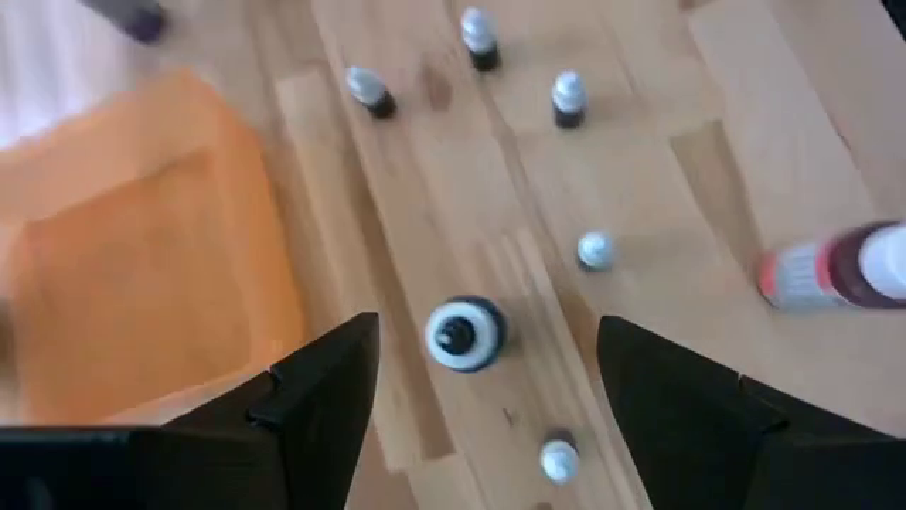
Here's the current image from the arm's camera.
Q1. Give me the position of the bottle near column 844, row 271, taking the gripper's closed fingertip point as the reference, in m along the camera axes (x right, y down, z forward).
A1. (0.144, -0.014, 0.071)

